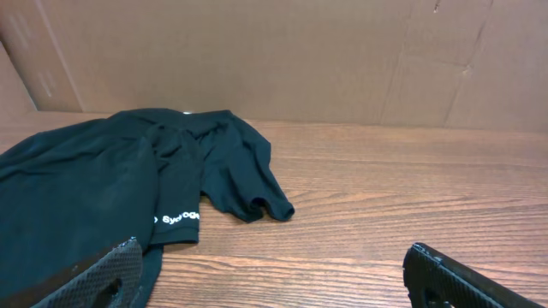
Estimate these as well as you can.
axial distance tip to the black shirt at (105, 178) (cm) ... 24.8
the black shirt sideways correction (cm; positive means left) ... 22.7
